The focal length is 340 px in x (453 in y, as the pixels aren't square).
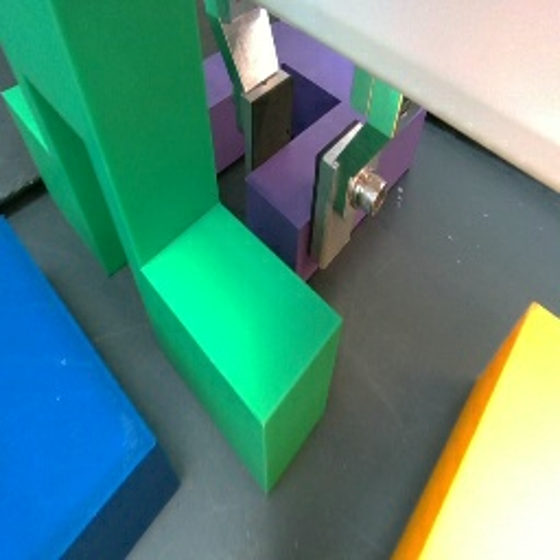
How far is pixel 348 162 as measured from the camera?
0.412ft

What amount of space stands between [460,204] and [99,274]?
182 mm

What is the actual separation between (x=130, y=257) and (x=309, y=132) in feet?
0.376

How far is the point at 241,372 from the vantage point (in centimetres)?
8.3

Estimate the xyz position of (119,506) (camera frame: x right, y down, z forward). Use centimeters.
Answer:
(-4.0, 4.3, 8.8)

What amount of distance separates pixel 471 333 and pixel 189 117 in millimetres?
126

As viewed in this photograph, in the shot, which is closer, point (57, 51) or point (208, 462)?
point (57, 51)

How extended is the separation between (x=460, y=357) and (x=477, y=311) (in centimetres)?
2.2

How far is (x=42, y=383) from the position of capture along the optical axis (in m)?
0.097

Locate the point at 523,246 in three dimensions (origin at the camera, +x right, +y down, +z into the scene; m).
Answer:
(0.122, -0.013, 0.165)

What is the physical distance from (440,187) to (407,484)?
125mm

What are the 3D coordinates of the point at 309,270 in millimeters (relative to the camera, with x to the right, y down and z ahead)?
(16, -4, 155)

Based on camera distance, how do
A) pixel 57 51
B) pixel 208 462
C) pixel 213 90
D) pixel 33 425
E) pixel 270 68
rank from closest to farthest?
pixel 57 51 < pixel 33 425 < pixel 208 462 < pixel 270 68 < pixel 213 90

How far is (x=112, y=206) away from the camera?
0.090 metres

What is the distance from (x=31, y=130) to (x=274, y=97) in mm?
100

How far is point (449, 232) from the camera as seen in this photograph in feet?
0.556

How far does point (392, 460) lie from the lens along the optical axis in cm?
11.7

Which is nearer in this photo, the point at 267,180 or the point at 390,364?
the point at 390,364

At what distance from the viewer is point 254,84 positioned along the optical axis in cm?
15.0

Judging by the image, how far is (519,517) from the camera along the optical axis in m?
0.075

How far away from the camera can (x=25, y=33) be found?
0.077m

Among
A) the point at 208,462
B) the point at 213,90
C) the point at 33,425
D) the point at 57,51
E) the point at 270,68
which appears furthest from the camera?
the point at 213,90
